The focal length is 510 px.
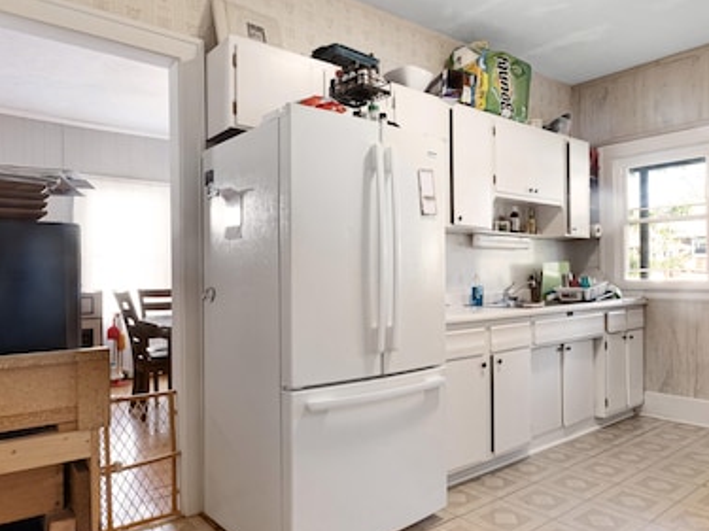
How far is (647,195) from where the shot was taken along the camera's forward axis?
3.84 meters

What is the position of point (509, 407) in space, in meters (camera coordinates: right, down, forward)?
(0.88, 0.80, 2.76)

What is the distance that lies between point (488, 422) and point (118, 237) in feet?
16.2

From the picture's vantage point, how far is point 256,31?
2541mm

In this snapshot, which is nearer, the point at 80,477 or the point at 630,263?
the point at 80,477

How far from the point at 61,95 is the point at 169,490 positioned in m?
3.94

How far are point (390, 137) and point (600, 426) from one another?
8.92 ft

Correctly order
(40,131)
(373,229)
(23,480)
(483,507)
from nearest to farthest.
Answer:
(23,480)
(373,229)
(483,507)
(40,131)

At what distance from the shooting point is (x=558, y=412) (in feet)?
10.3

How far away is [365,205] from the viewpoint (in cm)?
196

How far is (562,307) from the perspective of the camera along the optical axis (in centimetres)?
309

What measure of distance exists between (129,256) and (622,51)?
539 centimetres

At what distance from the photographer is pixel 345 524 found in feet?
6.19

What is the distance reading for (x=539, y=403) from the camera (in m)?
3.01

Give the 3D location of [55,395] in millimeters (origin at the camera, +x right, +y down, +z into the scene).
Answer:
(-507, 226, 906)

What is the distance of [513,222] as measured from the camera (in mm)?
3637

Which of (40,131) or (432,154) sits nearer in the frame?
(432,154)

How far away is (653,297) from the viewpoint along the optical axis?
3.75 metres

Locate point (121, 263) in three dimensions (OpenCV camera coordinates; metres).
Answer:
(-2.64, -0.01, 6.04)

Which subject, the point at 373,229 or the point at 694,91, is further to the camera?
the point at 694,91

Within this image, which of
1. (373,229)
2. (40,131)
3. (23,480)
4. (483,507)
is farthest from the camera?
(40,131)

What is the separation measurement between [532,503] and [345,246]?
158cm

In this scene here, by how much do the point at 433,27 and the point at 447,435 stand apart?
253 cm
